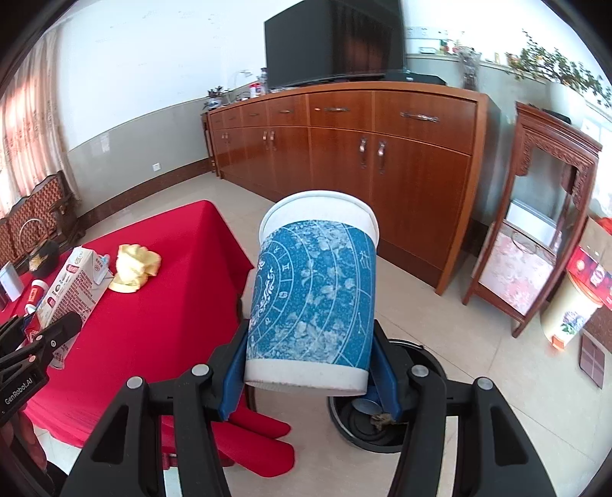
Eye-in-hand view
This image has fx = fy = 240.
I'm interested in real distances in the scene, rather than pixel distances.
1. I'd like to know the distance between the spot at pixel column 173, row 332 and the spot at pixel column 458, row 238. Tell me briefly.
My estimate is 84 centimetres.
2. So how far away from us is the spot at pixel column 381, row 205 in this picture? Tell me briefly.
Looks like 92 centimetres.
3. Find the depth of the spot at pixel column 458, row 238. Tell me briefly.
The depth is 69 centimetres.
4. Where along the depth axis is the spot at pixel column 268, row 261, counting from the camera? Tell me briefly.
Around 10 centimetres.
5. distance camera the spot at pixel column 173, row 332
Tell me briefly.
Approximately 25 centimetres.
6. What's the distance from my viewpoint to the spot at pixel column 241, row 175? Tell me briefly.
Approximately 186 centimetres.
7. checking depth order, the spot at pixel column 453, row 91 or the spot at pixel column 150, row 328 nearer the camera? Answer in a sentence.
The spot at pixel column 150, row 328 is the nearer one.
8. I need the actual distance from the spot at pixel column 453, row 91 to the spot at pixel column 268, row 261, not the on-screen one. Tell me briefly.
Best guess: 77 centimetres.
